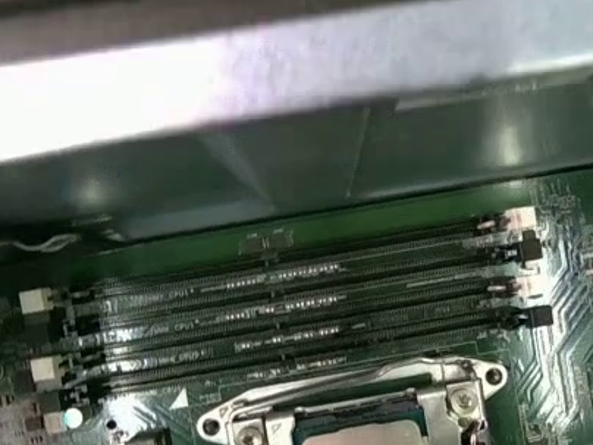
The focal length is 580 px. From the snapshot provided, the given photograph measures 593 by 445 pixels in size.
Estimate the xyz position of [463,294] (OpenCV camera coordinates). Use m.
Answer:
(0.055, 0.024, 0.186)

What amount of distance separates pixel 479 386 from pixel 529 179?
7.1 centimetres

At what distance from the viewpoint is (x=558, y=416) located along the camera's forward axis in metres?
0.184

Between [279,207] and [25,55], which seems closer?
[25,55]

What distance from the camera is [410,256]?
0.189 metres

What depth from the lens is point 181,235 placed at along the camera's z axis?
195mm

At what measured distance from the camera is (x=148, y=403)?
0.191 metres

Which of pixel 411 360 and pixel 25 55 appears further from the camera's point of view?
pixel 411 360

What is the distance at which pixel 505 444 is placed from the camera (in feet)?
0.602

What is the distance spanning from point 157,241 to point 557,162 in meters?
0.130

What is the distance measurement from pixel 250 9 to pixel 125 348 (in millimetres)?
166

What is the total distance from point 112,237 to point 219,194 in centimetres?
5.8

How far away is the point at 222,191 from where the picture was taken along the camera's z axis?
0.149 metres

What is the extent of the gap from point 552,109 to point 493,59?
7.0 centimetres

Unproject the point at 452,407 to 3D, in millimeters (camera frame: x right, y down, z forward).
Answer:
(50, 60, 180)

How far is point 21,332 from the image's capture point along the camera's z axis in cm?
19.6

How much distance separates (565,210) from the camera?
0.624ft

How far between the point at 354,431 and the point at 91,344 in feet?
0.289

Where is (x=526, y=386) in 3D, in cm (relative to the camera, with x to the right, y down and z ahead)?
(7.7, 5.5, 18.5)

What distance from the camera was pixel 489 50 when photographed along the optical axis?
0.043 m

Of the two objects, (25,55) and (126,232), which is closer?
(25,55)
